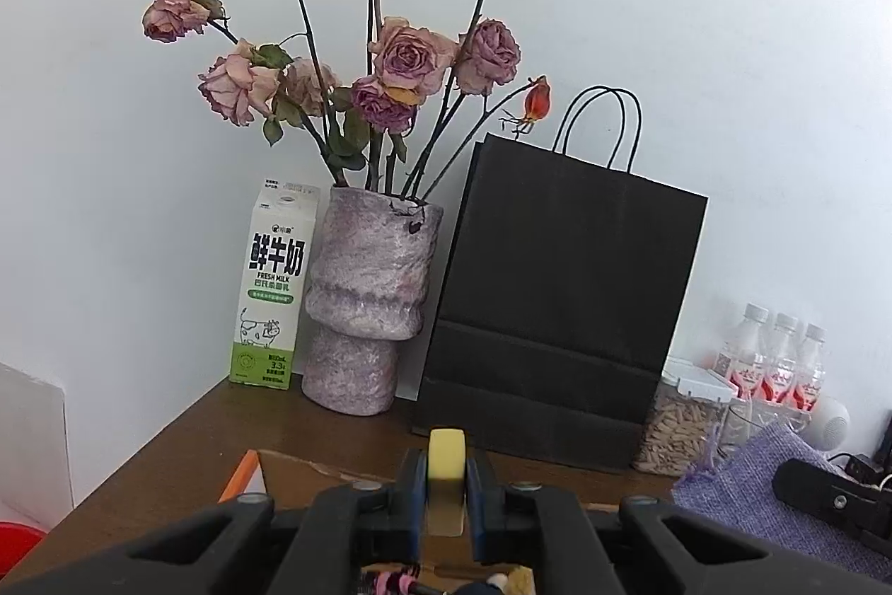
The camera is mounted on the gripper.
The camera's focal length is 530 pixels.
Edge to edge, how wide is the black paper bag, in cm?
25.4 cm

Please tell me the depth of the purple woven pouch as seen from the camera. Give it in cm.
18.8 cm

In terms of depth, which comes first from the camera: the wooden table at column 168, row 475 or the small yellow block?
the small yellow block

